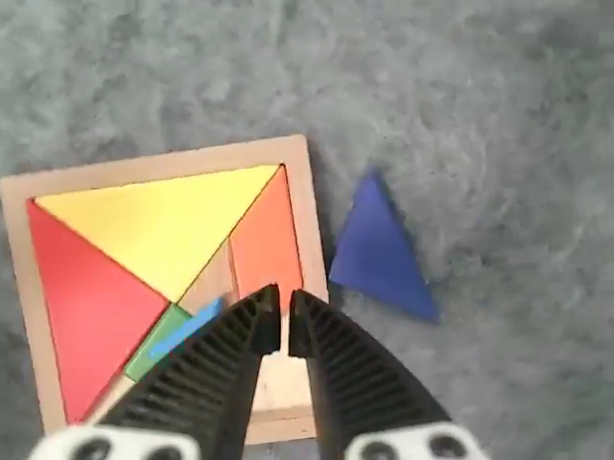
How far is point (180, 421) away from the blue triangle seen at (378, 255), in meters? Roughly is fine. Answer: 0.11
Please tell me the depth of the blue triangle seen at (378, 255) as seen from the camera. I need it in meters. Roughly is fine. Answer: 0.17
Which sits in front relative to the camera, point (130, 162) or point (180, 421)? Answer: point (180, 421)
